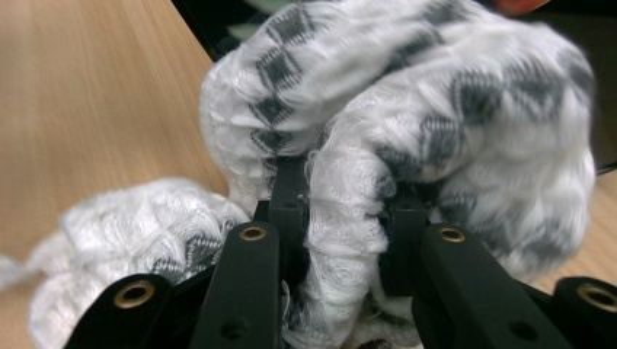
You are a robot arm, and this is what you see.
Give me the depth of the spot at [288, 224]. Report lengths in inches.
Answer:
3.1 inches
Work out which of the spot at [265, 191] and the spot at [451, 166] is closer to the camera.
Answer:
The spot at [451, 166]
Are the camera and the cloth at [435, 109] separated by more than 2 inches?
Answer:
Yes
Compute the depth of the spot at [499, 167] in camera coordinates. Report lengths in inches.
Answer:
3.1 inches
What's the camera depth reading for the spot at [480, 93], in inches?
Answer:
2.7 inches
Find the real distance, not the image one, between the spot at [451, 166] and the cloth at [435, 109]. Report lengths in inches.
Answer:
0.6 inches
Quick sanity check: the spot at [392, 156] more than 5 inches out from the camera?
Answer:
No
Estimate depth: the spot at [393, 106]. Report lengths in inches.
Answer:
2.9 inches
